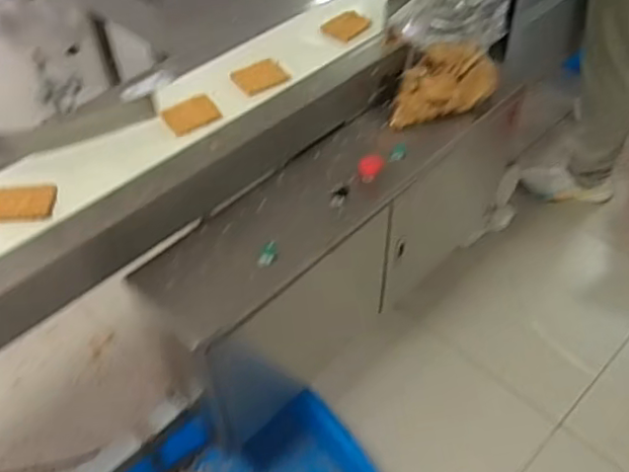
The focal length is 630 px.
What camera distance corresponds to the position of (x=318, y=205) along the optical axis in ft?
3.69

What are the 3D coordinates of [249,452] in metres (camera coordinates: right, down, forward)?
(-0.147, 0.489, 1.426)

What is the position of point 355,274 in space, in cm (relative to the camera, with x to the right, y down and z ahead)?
(10.4, 10.0, 162.0)

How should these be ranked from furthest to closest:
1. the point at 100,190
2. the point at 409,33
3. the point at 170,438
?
the point at 170,438 → the point at 409,33 → the point at 100,190

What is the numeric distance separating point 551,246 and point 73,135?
145.1 centimetres

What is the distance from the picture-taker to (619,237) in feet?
6.56

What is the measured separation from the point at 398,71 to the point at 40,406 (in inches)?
47.98

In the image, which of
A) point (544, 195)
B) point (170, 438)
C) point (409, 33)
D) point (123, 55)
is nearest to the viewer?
point (409, 33)

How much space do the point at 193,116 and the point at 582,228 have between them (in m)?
1.42

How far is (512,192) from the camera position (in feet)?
6.54

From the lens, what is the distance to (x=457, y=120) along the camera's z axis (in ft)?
4.33

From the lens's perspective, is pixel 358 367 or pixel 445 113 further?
pixel 358 367

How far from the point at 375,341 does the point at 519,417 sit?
41.0 cm

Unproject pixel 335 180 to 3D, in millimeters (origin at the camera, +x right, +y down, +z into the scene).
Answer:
(39, -102, 1172)

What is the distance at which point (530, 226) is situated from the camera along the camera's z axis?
6.464ft

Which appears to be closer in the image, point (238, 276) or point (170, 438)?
point (238, 276)

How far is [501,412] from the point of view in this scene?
1.63 m

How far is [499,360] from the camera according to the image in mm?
1649

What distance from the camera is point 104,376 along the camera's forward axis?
166.3 cm

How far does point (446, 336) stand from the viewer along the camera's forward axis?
65.87 inches

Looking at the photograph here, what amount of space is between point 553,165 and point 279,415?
1253 millimetres

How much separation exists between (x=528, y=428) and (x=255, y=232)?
0.96 metres

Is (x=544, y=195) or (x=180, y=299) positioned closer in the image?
(x=180, y=299)
